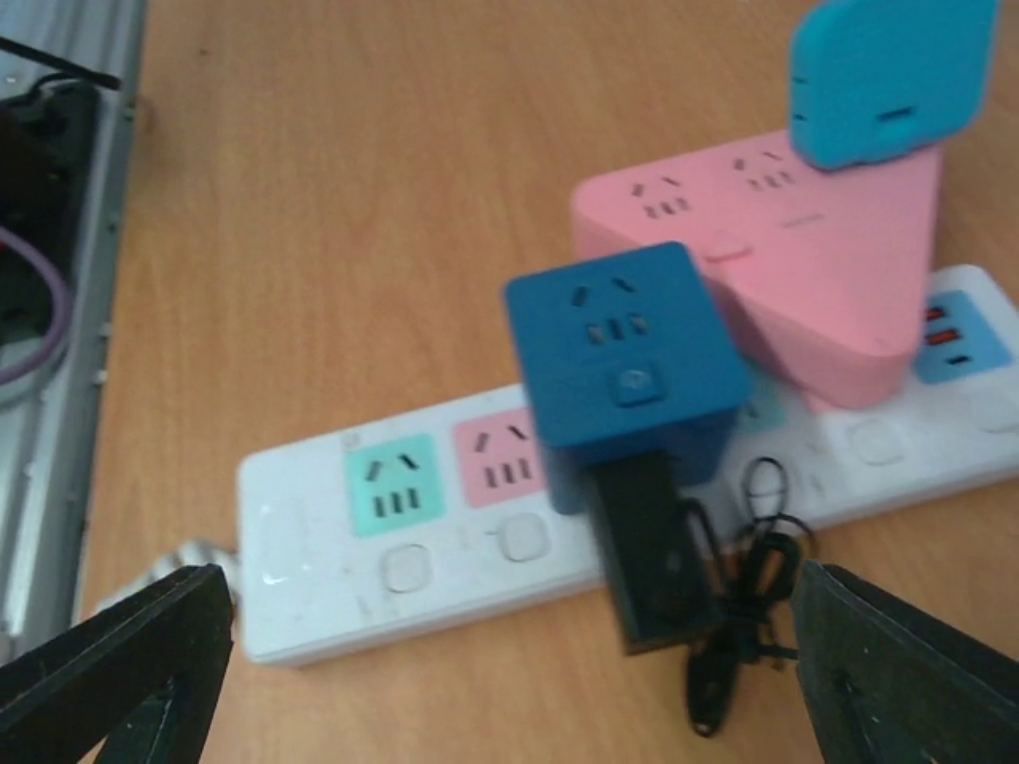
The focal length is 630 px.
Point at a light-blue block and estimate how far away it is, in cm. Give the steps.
Location: (884, 72)
Opposite edges: (790, 85), (984, 85)
Size in the image = 984 − 790 = 194 px
True size ≈ 6.9 cm
Depth = focal length × true size / size in the image = 630 × 6.9 / 194 = 22.4 cm
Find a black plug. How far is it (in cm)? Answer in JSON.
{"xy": [645, 548], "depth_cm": 16.3}
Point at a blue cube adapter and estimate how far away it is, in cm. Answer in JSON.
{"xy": [629, 357], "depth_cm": 17.4}
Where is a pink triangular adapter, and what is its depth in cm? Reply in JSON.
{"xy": [780, 263], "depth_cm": 21.8}
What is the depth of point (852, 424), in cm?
21.7
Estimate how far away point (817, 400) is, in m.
0.222
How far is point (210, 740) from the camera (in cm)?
22.4
